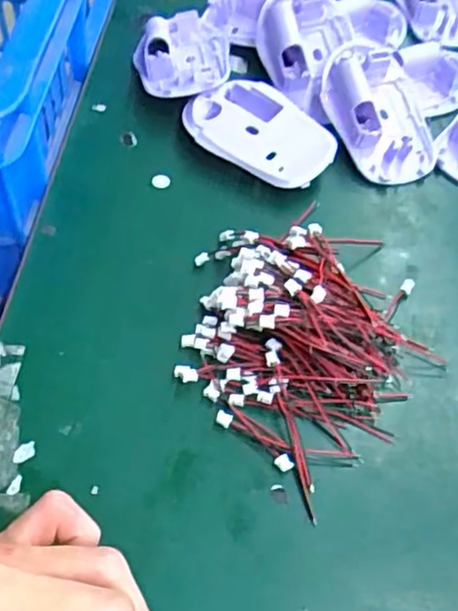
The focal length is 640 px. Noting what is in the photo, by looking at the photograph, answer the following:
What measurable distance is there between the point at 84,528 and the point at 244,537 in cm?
7.0

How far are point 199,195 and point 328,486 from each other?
0.618ft

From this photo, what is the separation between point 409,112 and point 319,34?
78mm

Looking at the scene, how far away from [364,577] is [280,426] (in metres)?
0.078

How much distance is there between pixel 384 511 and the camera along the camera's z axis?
27.7 centimetres

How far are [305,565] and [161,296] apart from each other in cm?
15.8

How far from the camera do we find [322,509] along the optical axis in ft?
0.904

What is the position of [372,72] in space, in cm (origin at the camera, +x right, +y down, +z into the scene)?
(8.9, -14.2, 41.5)

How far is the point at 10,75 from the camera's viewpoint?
1.072ft

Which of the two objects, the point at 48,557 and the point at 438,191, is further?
the point at 438,191

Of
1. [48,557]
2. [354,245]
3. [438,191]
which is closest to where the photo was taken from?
[48,557]

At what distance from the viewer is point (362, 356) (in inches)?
11.92

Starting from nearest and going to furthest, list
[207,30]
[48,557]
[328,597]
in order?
[48,557] < [328,597] < [207,30]

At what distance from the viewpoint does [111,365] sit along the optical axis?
31.7 centimetres

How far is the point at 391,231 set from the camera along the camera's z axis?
37.6 centimetres

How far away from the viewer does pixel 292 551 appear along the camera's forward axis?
0.866 ft

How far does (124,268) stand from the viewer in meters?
0.358

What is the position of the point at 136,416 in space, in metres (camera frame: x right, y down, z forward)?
(-0.044, 0.053, 0.300)

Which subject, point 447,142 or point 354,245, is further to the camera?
point 447,142

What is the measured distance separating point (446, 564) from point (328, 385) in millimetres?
96

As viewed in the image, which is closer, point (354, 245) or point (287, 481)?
point (287, 481)

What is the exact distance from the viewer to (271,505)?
0.276 m

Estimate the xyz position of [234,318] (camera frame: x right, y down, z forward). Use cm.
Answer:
(0.3, 0.7, 30.4)
